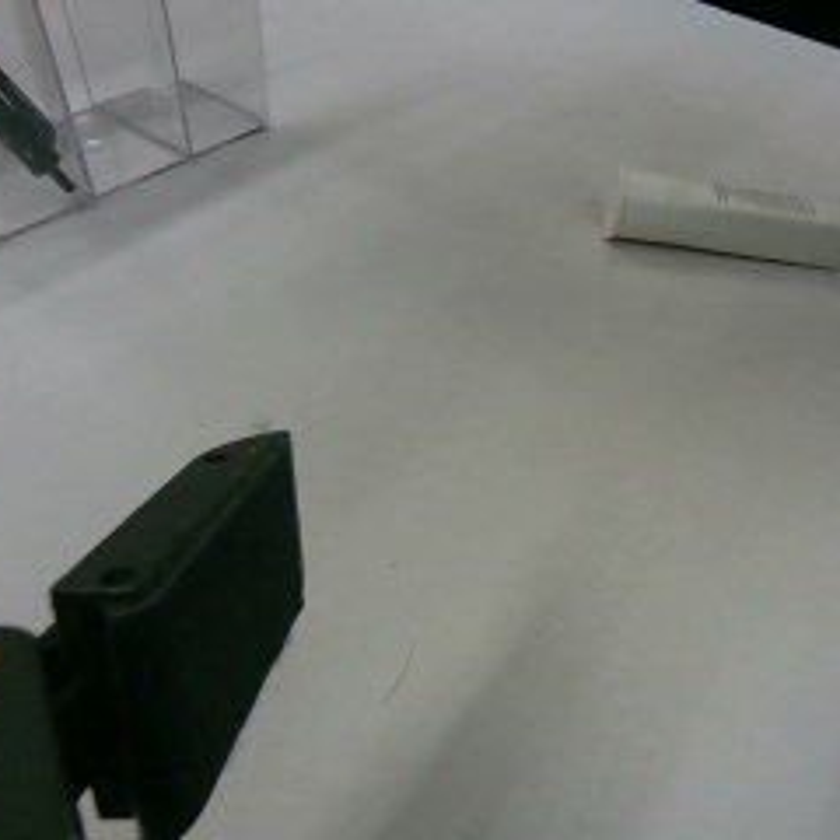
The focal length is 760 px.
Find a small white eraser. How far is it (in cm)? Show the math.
Pixel: (673, 211)
Endpoints: (725, 249), (734, 187)
Apparent size = √((734 - 725)² + (249 - 187)²) = 63 px
True size ≈ 2.2 cm
Distance = focal length × true size / apparent size = 760 × 2.2 / 63 = 26.5 cm
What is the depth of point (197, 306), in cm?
22.9
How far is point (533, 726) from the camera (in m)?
0.153
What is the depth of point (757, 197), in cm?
27.2
